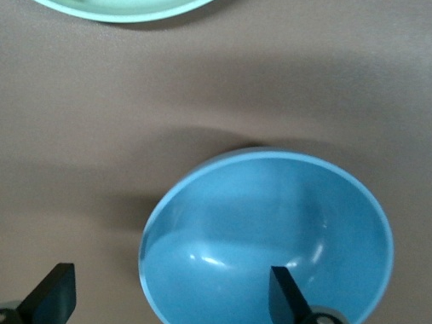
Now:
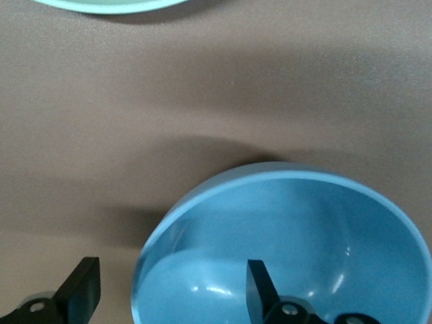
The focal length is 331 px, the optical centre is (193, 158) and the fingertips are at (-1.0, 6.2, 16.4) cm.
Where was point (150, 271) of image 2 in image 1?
[154, 245]
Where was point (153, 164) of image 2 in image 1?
[157, 151]
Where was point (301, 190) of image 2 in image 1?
[284, 173]
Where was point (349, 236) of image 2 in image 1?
[326, 211]
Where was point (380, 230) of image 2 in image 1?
[350, 205]
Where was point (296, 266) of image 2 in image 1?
[281, 241]
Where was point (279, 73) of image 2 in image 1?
[265, 73]
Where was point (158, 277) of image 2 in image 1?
[160, 249]
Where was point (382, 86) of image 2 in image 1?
[353, 84]
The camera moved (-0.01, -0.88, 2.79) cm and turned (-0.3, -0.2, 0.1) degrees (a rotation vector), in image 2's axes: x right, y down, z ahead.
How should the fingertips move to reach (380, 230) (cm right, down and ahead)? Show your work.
In image 1: (350, 205)
Lens distortion: small
With the camera's turn undone = (350, 205) rotated by (0.3, 0.2, -0.1) degrees = (351, 203)
Parallax in x = 351 − 380 = -29 px
Pixels from centre = 351 − 193 = 158 px
Depth = (focal length × move right − pixels from centre × move ahead) ÷ parallax = (331 × (-0.01) − 158 × 2.79) ÷ (-29) = (-3.31 − 440.82) ÷ (-29) = -444.13 ÷ (-29) = 15.3 cm
Right of the camera = (x − centre x) × depth ÷ focal length = (380 − 193) × 15.3 ÷ 331 = 8.6 cm
Down from the camera = (y − centre y) × depth ÷ focal length = (230 − 158) × 15.3 ÷ 331 = 3.3 cm
Offset = (right, down, depth) − fingertips = (8.6, 3.3, 15.3) − (-1.0, 6.2, 16.4) = (9.6, -2.9, -1.1) cm
Between the fingers? no
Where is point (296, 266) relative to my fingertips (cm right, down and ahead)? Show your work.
In image 1: (281, 241)
Lens distortion: small
With the camera's turn undone = (281, 241) rotated by (0.3, 0.2, -0.1) degrees = (282, 239)
Parallax in y = 239 − 266 = -27 px
Pixels from centre = 239 − 158 = 81 px
Depth = (focal length × move down − pixels from centre × move ahead) ÷ parallax = (331 × (-0.88) − 81 × 2.79) ÷ (-27) = (-291.28 − 225.99) ÷ (-27) = -517.27 ÷ (-27) = 19.2 cm
Right of the camera = (x − centre x) × depth ÷ focal length = (296 − 193) × 19.2 ÷ 331 = 6.0 cm
Down from the camera = (y − centre y) × depth ÷ focal length = (266 − 158) × 19.2 ÷ 331 = 6.3 cm
Offset = (right, down, depth) − fingertips = (6.0, 6.3, 19.2) − (-1.0, 6.2, 16.4) = (7.0, 0.1, 2.8) cm
Between the fingers? no
